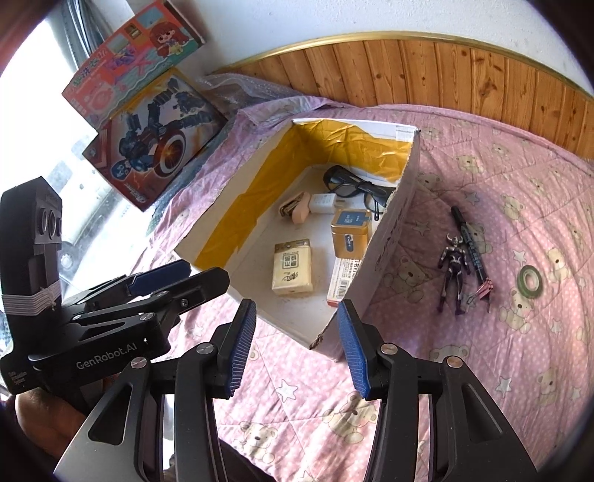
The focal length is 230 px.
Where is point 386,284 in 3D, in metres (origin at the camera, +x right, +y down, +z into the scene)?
(0.120, 0.051, 0.278)

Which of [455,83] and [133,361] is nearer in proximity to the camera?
[133,361]

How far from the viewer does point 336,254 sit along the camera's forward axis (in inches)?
12.13

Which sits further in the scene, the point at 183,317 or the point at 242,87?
the point at 242,87

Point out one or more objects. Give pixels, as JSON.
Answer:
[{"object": "box", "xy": [386, 255]}]

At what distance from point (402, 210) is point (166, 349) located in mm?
265

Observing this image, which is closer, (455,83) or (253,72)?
(455,83)

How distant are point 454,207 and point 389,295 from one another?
17.7 centimetres

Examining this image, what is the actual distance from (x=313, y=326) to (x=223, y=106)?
78.9 cm

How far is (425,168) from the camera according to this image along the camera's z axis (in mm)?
360

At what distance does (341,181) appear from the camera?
0.380 m

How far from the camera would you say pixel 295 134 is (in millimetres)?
387

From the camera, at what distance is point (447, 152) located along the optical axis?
0.366 metres

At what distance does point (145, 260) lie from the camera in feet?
1.615

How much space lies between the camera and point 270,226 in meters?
0.404

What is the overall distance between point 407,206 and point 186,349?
1.316ft

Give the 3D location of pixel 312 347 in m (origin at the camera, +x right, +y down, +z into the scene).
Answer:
(0.013, 0.073, 0.152)

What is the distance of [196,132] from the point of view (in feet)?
2.200
